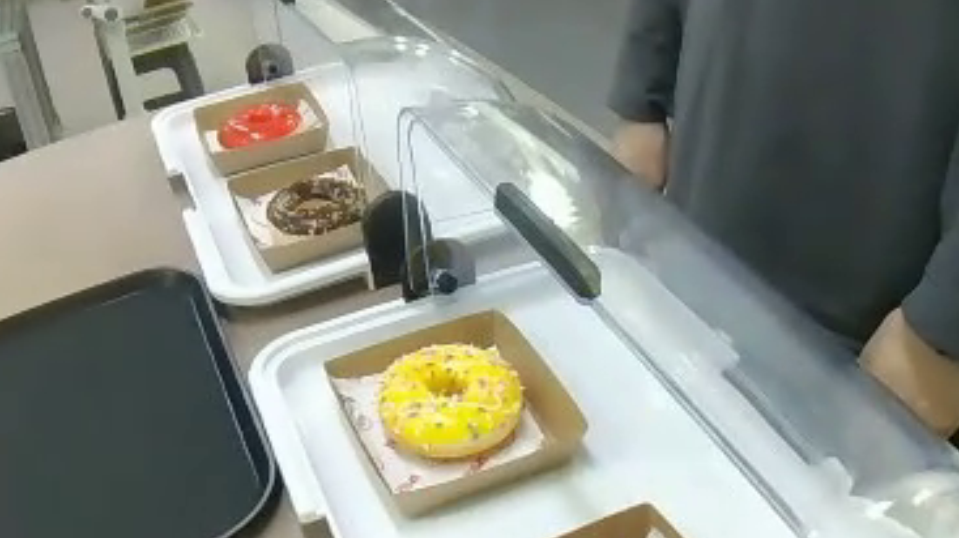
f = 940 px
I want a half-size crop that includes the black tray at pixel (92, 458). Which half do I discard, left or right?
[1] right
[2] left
[1] right
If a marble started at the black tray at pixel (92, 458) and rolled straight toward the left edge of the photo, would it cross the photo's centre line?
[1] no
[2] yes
[1] no
